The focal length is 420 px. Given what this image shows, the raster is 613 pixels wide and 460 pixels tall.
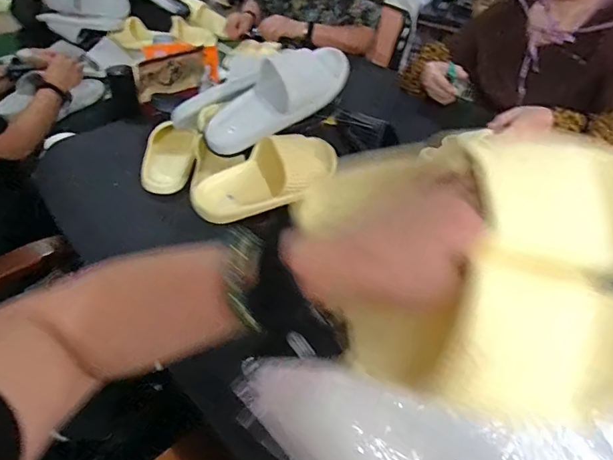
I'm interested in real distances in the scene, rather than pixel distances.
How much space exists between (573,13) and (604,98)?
0.683 ft

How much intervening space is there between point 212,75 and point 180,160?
37.8 centimetres

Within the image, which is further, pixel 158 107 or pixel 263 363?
pixel 158 107

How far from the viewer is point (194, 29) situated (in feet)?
4.895

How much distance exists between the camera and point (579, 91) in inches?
39.16

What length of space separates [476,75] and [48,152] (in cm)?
105.9

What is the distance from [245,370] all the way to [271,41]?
1132 millimetres

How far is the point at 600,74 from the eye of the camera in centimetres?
96.8

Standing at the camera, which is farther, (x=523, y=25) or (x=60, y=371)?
(x=523, y=25)

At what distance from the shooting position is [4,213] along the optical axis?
1.162 meters

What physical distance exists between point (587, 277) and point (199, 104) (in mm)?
681

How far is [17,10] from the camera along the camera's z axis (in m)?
1.417

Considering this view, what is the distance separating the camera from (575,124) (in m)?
0.824

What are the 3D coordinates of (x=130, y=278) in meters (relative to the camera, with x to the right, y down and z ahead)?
(-0.122, 0.034, 0.279)

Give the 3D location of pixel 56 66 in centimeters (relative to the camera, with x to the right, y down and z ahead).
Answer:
(-67.2, -43.6, 109.5)

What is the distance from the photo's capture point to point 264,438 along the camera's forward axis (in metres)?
0.467

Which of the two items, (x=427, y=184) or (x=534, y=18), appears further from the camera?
(x=534, y=18)

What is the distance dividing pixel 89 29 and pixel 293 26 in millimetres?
686

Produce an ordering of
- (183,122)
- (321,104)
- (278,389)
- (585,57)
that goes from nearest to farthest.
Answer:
(278,389) < (321,104) < (183,122) < (585,57)

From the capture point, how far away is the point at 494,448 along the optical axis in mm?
406

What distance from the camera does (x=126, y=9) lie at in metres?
1.464

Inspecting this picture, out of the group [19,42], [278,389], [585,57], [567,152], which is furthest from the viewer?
[19,42]

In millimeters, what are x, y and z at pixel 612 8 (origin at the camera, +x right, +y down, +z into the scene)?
(654, -473, 949)
